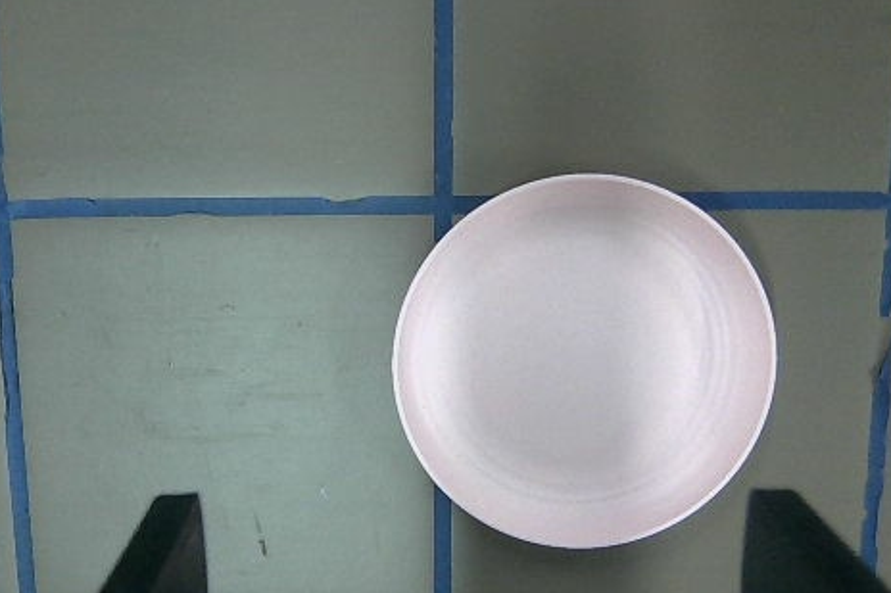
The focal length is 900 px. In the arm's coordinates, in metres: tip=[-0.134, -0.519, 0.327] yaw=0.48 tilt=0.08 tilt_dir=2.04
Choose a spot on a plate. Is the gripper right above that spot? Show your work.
Plate: pixel (586, 348)
Spot straight below the gripper: (443, 297)
Error right in the picture ≈ 0.076 m
Error up in the picture ≈ -0.031 m
Picture right, in the arm's axes = (cos(yaw), sin(yaw)) = (cos(0.48), sin(0.48)) = (0.887, 0.462)
Picture up, in the arm's axes = (-sin(yaw), cos(yaw)) = (-0.462, 0.887)
Move = error right × picture right + error up × picture up = 0.076 × (0.887, 0.462) + (-0.031) × (-0.462, 0.887) = (0.082, 0.008) m
New position = tip + move = (-0.134, -0.519) + (0.082, 0.008) = (-0.052, -0.511) m
Distance to move = √(0.082² + 0.008²) = 0.082 m
Lined up (within 0.02 m)? 0.082 ≥ 0.02, so no
